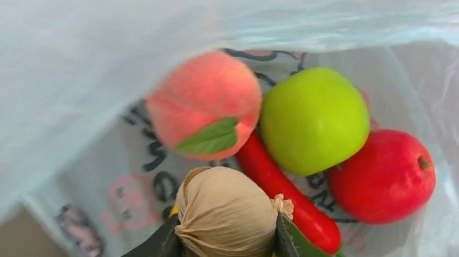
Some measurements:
Question: If the image is revealed gradually from the bottom up, which of the red fruit at x=385, y=181 or the green apple appears first? Answer in JSON.
Answer: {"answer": "the red fruit"}

Question: If a horizontal line sweeps down the photo from its top edge, which would it touch first, the pink peach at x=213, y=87 or the red fruit at x=385, y=181? Answer in JSON.
Answer: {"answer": "the pink peach"}

Question: Suppose the red fruit at x=385, y=181 slid a tiny bit right within the picture. Would its on-screen distance from the pink peach grow? Answer in JSON.
Answer: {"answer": "yes"}

Question: Once the picture is given a quarter turn to the left, is the green apple positioned higher or lower than the red fruit at x=385, y=181? Answer in JSON.
Answer: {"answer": "lower"}

Question: If the green apple had been mistakenly moved to exactly where the pink peach is, which way would it need to go back in the image, left or right? Answer in JSON.
Answer: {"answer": "right"}

